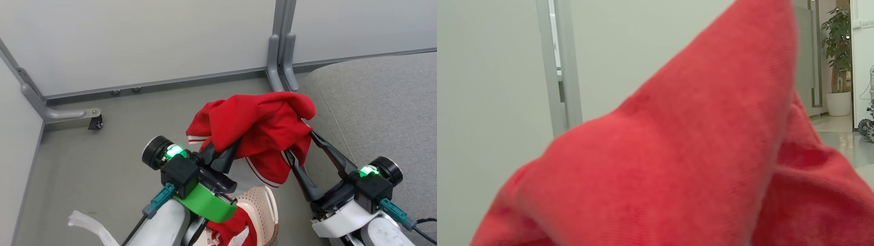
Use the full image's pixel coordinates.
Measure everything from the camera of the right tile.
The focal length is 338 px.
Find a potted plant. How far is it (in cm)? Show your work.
Pixel: (840, 38)
Opposite edges: (835, 9), (838, 115)
Size in the image = sqrt((838 - 835)**2 + (115 - 9)**2) = 106 px
Real size ~ 147.5 cm
Distance = focal length * real size / size in the image = 338 * 147.5 / 106 = 470.3 cm
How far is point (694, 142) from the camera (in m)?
0.073
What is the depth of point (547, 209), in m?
0.066
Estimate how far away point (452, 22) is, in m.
0.676
